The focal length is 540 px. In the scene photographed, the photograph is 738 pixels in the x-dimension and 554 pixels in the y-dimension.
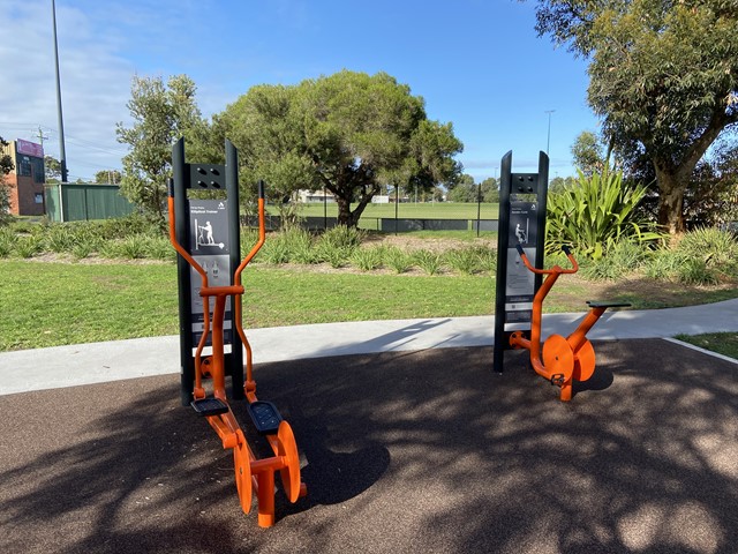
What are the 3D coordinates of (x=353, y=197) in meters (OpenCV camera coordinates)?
(-0.61, -3.11, 21.23)

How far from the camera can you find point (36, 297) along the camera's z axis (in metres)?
8.30

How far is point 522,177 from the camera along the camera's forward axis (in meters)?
4.94

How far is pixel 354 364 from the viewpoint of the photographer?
17.1 ft

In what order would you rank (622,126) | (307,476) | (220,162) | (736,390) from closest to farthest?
(307,476) < (736,390) < (622,126) < (220,162)

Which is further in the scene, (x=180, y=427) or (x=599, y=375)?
(x=599, y=375)

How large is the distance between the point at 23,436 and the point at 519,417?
3442 mm

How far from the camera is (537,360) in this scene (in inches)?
184

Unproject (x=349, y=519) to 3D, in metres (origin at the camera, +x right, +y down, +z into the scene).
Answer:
(-0.10, 1.22, 2.71)

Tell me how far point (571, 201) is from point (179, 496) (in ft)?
40.2

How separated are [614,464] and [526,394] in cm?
121

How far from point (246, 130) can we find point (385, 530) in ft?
48.6

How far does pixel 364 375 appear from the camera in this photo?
489 centimetres

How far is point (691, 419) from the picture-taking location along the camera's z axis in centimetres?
402

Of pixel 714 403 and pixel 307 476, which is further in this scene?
pixel 714 403

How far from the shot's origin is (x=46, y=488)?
2949 millimetres

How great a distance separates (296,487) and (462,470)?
44.0 inches

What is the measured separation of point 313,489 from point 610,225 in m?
12.0

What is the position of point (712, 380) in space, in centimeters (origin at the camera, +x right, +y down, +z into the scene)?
(307, 92, 482)

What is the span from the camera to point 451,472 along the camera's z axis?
125 inches

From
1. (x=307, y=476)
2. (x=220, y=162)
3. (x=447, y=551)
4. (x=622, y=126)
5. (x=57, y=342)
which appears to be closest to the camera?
(x=447, y=551)

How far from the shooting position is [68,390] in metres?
4.41

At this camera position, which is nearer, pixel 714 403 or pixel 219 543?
pixel 219 543
